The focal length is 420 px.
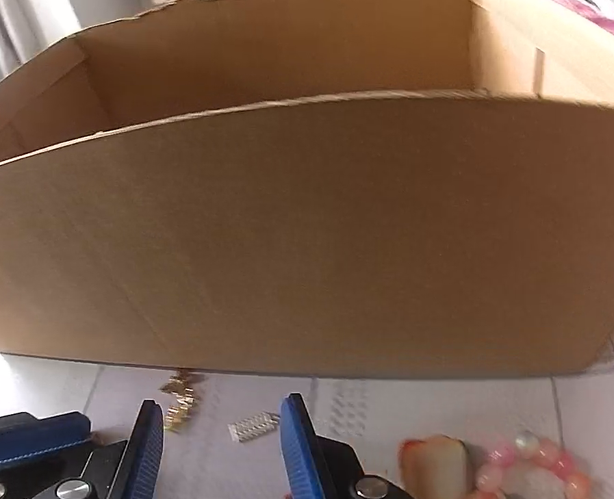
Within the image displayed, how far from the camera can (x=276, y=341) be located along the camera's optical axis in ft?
0.516

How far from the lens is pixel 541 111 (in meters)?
0.084

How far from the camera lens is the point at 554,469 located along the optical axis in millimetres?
127

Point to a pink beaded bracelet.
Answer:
(542, 497)

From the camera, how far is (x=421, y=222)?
11.0 centimetres

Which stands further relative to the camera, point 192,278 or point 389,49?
point 389,49

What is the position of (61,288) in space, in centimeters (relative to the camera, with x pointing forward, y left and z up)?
(14.7, 9.6, -1.4)

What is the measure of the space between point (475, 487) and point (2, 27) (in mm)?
2076

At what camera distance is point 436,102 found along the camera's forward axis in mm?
86

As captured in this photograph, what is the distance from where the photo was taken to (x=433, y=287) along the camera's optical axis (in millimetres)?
127

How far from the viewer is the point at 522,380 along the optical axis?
6.21 inches

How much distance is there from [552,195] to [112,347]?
0.184 m

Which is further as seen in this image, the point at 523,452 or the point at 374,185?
the point at 523,452

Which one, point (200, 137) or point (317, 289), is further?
point (317, 289)

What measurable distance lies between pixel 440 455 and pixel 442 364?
0.035 metres

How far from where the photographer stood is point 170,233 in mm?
122

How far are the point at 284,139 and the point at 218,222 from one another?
0.033 meters

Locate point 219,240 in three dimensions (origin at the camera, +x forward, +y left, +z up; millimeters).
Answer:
(122, 26, 3)
